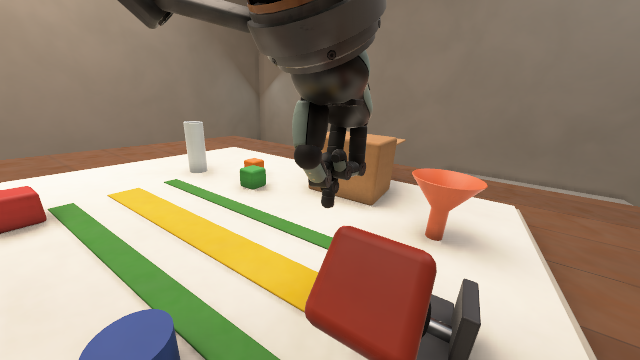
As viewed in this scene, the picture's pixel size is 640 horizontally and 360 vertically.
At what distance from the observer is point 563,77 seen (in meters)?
1.30

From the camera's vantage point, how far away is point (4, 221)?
318mm

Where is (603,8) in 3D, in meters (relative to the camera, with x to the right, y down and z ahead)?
(1.431, -0.865, 1.170)

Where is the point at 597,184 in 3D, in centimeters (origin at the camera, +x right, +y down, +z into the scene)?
(159.3, 2.6, 133.1)

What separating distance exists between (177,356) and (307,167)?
6.45 inches

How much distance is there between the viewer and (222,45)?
6.609ft

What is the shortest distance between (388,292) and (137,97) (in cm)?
205.8

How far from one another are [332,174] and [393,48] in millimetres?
1874

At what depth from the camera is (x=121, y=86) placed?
58.86 inches

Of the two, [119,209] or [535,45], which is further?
[535,45]

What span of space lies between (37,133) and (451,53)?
97.29 inches

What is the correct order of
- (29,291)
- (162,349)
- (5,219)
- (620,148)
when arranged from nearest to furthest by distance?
(162,349)
(29,291)
(5,219)
(620,148)

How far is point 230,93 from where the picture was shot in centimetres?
218.0

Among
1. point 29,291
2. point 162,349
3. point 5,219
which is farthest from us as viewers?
point 5,219

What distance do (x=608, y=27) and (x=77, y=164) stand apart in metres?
2.37

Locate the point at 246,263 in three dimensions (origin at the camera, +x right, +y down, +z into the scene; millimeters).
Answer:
(-91, 103, 286)

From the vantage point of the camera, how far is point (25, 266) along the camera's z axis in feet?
0.87

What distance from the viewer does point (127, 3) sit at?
0.11m

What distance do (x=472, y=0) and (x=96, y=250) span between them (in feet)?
6.69

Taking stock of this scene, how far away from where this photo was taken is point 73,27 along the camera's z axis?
127.0 centimetres

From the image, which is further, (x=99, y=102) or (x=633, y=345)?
(x=99, y=102)

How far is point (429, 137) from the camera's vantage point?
1726 mm

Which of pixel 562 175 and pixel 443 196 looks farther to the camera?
pixel 562 175
